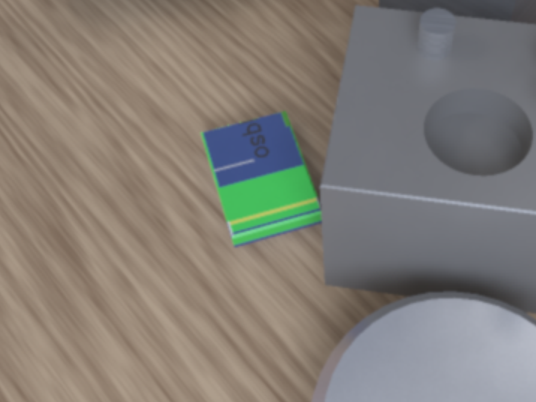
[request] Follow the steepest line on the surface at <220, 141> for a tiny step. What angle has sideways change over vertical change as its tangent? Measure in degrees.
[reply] around 90°
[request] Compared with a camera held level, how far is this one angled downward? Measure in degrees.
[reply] around 57°
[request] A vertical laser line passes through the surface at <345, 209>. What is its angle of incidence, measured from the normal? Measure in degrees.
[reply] around 90°
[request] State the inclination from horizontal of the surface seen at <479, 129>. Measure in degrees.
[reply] around 0°
